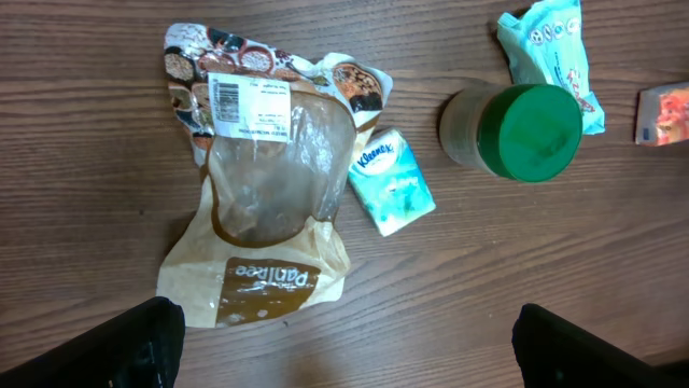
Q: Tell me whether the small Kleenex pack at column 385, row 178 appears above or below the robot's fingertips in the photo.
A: The small Kleenex pack at column 385, row 178 appears above the robot's fingertips in the photo.
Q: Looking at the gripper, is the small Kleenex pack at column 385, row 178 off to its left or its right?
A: Looks like right.
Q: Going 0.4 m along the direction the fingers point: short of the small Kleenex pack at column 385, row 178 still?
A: No.
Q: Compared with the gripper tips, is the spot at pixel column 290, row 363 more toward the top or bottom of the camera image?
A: The spot at pixel column 290, row 363 is nearer the bottom of the camera image than the gripper tips.
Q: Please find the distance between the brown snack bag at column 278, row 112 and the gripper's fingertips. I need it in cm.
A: That's about 15.7 cm.
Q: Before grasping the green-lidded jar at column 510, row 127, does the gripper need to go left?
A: No.
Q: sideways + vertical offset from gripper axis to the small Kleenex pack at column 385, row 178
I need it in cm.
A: Go 3.1 cm right and 3.7 cm down.
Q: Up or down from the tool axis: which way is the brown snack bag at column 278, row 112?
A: It's up.
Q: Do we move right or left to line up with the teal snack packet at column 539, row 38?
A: Right, I think.
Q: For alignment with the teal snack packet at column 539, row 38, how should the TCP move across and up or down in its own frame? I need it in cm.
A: It's 15.5 cm right and 6.3 cm up.
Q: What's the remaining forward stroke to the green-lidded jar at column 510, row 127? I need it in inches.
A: 6.0 in in the pointing direction.
